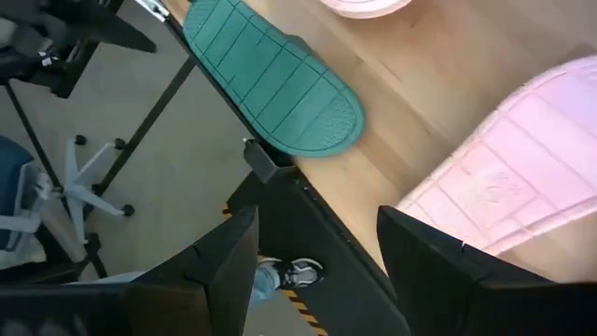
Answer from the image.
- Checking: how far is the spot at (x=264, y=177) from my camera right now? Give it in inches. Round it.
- about 13 inches
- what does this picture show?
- it's a gripper's view of a tabletop with green and pink footwear-like items on it, with the floor and a chair off to the side.
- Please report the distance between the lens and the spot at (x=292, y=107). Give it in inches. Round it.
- about 12 inches
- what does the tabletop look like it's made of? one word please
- wood
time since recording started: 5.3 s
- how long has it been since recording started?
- it's been 5.3 s since recording started.
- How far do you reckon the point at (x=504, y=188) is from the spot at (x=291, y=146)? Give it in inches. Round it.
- about 8 inches
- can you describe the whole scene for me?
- a wooden table runs across the view at an angle, with a green slipper-shaped item near its edge and a pink one on the right. two dark gripper fingers reach in from the bottom. past the table there's a grey floor with an office chair base and someone's foot in a dark sneaker.
